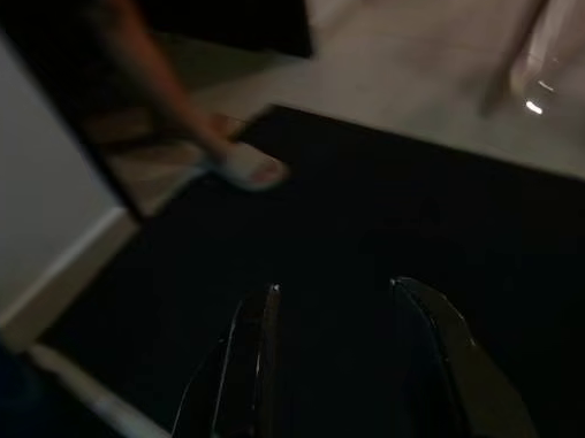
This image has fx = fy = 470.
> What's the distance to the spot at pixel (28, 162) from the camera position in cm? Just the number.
91.3
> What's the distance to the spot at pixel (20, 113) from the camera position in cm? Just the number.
88.1
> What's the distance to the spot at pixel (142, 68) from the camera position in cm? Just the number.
103.9
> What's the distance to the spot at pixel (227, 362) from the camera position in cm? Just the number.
7.7
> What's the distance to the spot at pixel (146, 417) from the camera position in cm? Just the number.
87.3
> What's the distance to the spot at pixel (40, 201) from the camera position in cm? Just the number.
95.3
